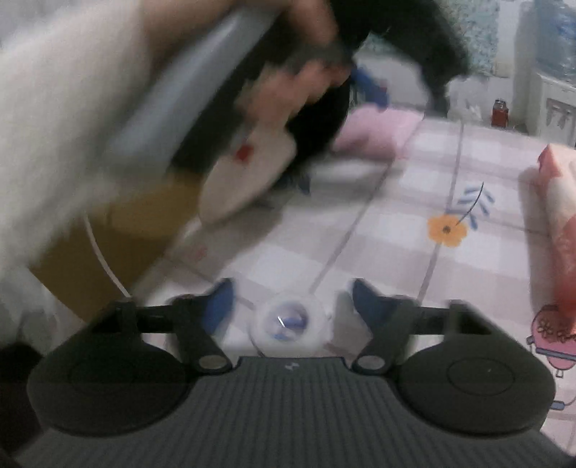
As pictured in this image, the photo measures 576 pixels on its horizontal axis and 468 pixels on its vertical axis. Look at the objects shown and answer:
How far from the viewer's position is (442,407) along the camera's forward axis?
0.121 ft

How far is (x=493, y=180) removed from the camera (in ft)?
0.694

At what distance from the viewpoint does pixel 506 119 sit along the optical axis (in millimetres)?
977

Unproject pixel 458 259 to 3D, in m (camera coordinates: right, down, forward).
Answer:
(0.122, 0.028, 0.170)

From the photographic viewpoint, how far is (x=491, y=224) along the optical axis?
0.599ft

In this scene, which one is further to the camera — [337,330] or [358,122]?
[358,122]

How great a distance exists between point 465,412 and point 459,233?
0.182 meters

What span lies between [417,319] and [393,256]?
11.6 centimetres

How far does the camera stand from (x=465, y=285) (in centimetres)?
15.5

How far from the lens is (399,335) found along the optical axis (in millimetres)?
66

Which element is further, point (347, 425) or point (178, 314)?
point (178, 314)

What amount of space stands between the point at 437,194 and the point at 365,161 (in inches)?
3.57

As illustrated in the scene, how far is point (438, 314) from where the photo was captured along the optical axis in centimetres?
7.5

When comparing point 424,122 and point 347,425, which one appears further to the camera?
point 424,122

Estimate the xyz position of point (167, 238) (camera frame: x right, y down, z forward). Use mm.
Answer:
(-137, 18, 277)

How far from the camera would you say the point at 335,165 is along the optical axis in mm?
287

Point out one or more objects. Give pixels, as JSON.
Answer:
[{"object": "small clear round container", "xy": [289, 322]}, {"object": "cardboard box", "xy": [107, 244]}]

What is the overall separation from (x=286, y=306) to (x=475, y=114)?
148.0cm
